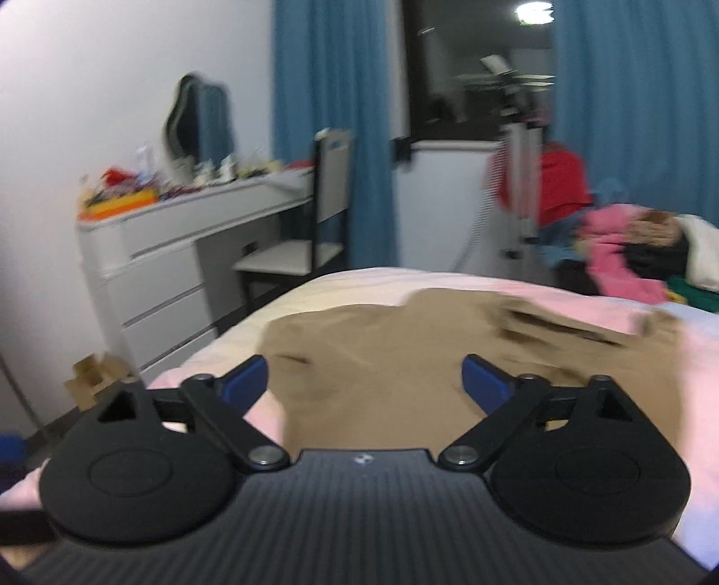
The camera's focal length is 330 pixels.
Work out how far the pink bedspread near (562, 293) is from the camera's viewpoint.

42.5cm

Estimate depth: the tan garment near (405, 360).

31.9cm

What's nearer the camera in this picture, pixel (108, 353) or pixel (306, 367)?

pixel (306, 367)

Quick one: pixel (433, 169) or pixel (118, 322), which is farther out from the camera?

pixel (433, 169)

